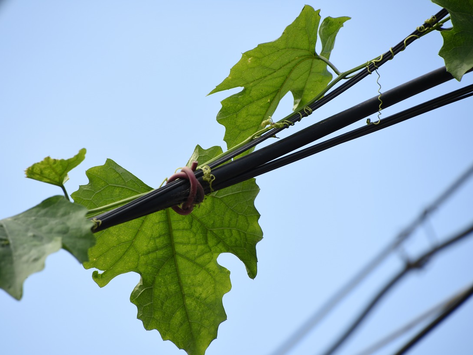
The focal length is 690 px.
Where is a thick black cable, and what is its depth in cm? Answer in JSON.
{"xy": [288, 145], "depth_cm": 45.1}
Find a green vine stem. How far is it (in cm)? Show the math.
Position in the image: (281, 122)
Edge pixels: (90, 213), (448, 17)
Size in the image = sqrt((448 - 90)^2 + (213 - 17)^2) = 408 px
True size ≈ 29.0 cm
Distance = focal length * true size / size in the image = 690 * 29.0 / 408 = 49.0 cm
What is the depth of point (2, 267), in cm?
36.2
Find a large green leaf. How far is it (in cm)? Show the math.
Position in the image: (175, 253)
Edge pixels: (104, 165), (225, 318)
Size in the image = sqrt((225 - 104)^2 + (318 - 165)^2) = 195 px
True size ≈ 15.5 cm
Distance = focal length * true size / size in the image = 690 * 15.5 / 195 = 54.8 cm
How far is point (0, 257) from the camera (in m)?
0.366
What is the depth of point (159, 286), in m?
0.549
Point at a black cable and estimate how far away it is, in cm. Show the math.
Position in the image: (335, 90)
Edge pixels: (211, 167), (447, 12)
Size in the image = sqrt((447 - 211)^2 + (167 - 12)^2) = 282 px
True size ≈ 19.9 cm
Distance = focal length * true size / size in the image = 690 * 19.9 / 282 = 48.7 cm
